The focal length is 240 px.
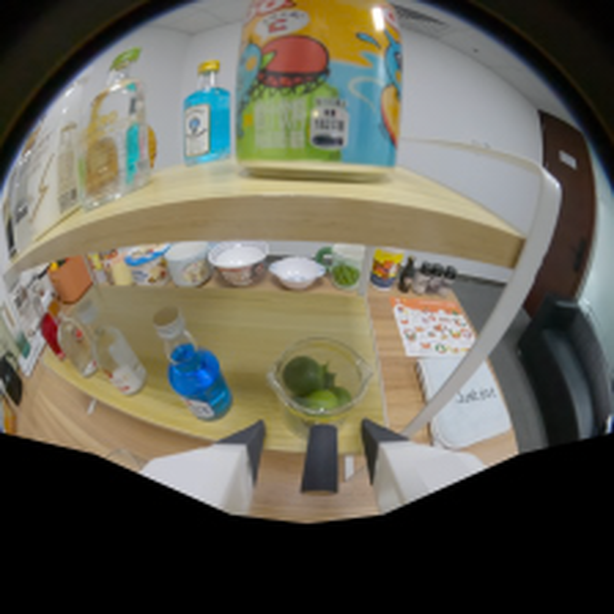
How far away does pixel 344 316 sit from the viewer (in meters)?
0.27

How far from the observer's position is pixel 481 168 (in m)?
1.35

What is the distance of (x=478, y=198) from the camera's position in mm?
1533

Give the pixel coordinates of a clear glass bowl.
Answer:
[322, 376]

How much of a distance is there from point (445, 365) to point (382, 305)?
0.21 m

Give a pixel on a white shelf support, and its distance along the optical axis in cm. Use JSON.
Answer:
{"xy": [505, 322], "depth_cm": 5.6}

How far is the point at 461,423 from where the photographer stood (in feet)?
0.95

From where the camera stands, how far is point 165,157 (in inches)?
51.35

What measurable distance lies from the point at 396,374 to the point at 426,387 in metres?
0.06

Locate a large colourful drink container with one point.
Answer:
(319, 86)

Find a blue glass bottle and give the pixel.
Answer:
(206, 116)

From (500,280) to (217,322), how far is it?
2.89 meters

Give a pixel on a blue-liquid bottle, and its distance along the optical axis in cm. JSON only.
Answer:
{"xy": [201, 374], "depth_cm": 14.0}

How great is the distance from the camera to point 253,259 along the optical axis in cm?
57.9

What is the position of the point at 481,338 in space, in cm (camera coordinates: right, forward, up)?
(5.9, 6.5, -1.0)

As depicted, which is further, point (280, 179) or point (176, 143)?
point (176, 143)

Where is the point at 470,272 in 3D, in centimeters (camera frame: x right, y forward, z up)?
(166.6, 201.9, 36.9)

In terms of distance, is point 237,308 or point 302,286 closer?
point 237,308

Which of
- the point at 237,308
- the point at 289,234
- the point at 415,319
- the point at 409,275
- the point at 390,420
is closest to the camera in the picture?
the point at 289,234

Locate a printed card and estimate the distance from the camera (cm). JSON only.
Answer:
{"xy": [431, 327], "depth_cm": 48.9}

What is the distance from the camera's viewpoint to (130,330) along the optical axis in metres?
0.24

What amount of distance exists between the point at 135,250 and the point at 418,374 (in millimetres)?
748

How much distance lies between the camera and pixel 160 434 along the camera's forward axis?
282 mm
